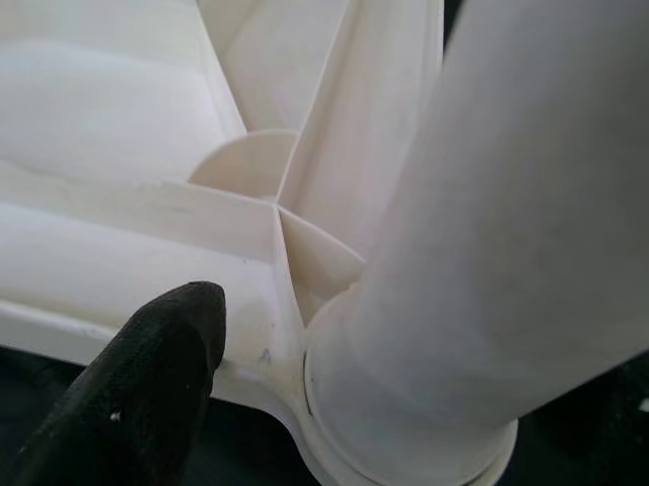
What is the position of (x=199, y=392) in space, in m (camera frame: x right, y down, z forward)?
(-0.023, 0.028, 0.076)

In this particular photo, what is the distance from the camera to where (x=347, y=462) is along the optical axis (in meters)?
0.087

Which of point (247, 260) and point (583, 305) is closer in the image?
point (583, 305)

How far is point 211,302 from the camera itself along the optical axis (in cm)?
8.5

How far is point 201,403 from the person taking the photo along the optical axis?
77 millimetres

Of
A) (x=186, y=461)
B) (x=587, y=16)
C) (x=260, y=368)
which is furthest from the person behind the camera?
(x=260, y=368)

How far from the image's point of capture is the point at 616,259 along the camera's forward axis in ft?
0.167

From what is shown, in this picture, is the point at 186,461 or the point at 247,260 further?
the point at 247,260

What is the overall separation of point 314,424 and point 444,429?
1.10 inches

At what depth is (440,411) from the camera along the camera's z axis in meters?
0.072

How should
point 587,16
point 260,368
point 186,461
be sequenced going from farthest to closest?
point 260,368 > point 186,461 > point 587,16

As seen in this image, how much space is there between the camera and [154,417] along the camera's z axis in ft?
0.208

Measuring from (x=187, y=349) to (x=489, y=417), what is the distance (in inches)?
2.14

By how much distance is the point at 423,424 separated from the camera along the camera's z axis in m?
0.076

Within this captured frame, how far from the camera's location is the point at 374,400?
78 millimetres

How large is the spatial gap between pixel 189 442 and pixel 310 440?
2.7 centimetres

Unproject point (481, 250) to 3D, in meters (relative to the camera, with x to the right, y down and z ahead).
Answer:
(0.022, 0.002, 0.058)

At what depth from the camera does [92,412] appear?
5.7 centimetres

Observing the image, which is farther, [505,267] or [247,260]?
[247,260]

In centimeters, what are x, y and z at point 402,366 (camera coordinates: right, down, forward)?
(1.3, 2.1, 6.8)

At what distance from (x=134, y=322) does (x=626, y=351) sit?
0.255 feet

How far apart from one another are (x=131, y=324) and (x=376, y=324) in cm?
4.2
